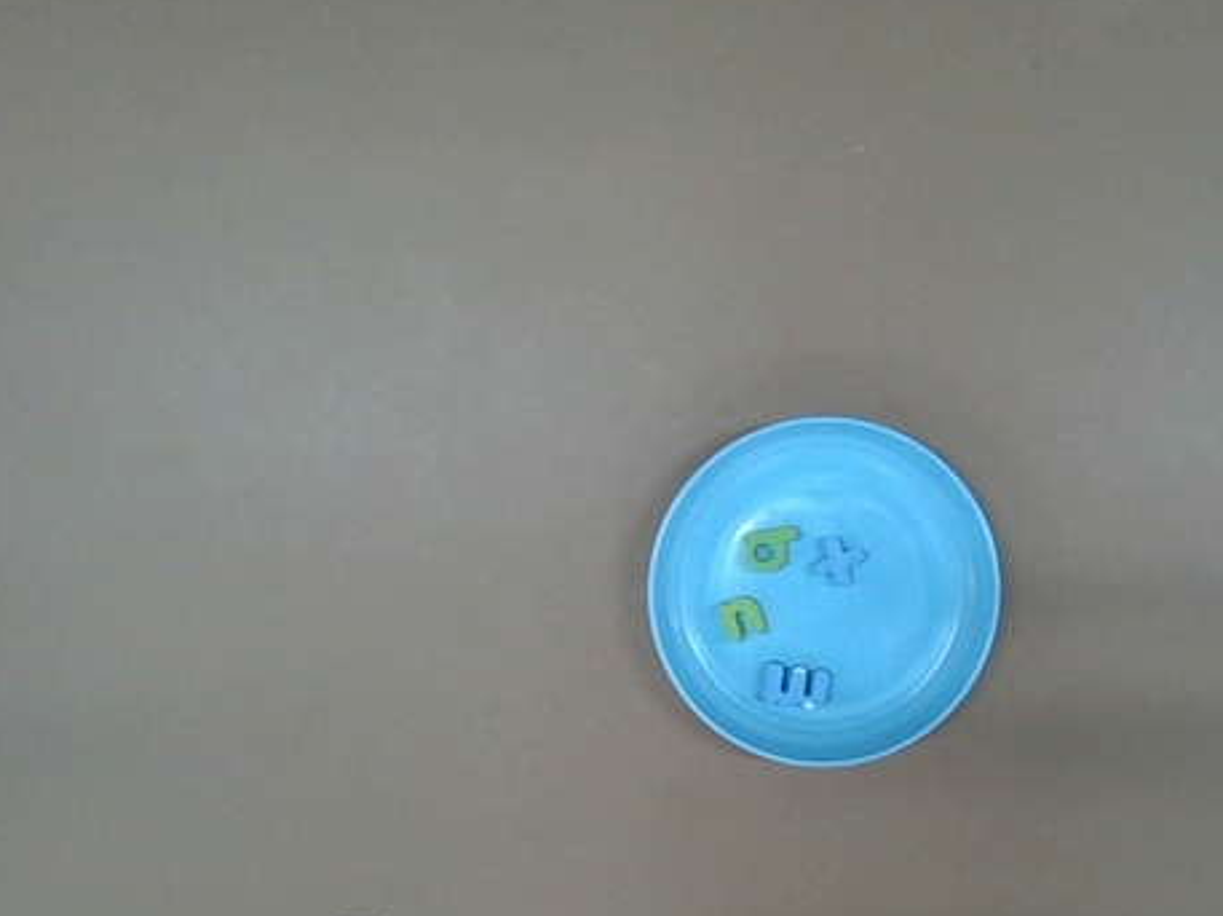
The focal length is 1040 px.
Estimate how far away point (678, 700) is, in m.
0.619
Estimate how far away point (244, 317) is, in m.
0.588
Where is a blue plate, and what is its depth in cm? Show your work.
Location: (825, 571)
Endpoints: (648, 591), (999, 591)
Apparent span = 999 - 648 = 351 px
Real span ≈ 19.9 cm
Distance = focal length * real span / apparent span = 1040 * 19.9 / 351 = 59.0 cm
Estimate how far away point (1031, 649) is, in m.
0.622
